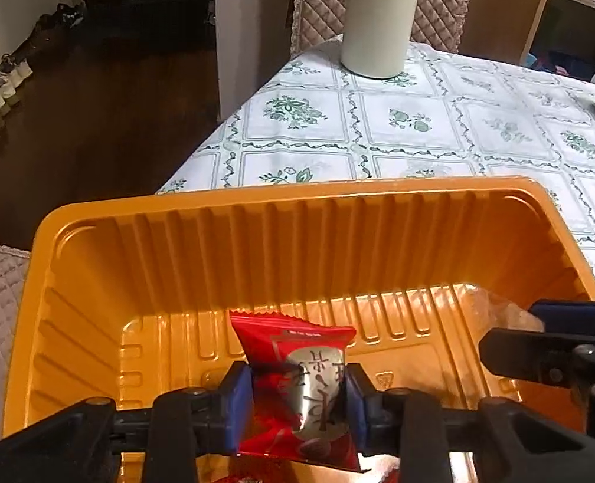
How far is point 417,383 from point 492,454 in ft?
0.492

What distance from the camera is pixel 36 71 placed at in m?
1.879

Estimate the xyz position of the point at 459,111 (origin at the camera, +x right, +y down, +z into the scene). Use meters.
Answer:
(0.153, -0.124, 0.385)

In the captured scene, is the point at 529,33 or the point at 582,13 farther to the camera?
the point at 582,13

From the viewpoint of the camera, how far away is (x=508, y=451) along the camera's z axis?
2.63 inches

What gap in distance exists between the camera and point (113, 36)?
6.947 feet

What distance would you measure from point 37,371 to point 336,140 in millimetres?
274

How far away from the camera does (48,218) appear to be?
191 mm

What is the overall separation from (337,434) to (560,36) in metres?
1.489

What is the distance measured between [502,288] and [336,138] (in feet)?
0.584

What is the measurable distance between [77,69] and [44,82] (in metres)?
0.178

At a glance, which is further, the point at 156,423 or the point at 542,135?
the point at 542,135

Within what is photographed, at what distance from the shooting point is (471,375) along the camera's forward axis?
0.220 meters

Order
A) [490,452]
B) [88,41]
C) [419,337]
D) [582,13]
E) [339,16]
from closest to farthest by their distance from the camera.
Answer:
[490,452] → [419,337] → [339,16] → [582,13] → [88,41]

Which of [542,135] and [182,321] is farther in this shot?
[542,135]

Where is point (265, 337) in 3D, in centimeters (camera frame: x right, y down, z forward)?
(-1.1, 3.2, 14.7)

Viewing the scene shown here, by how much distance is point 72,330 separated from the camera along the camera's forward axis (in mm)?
179

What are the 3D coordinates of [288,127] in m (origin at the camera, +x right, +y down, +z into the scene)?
(-0.007, -0.094, 0.352)

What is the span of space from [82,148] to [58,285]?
59.55 inches

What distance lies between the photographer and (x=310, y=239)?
0.220 meters

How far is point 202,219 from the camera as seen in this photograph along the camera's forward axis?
204 mm

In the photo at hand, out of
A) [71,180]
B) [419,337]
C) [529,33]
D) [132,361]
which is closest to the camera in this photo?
[132,361]

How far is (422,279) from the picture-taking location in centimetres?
25.1
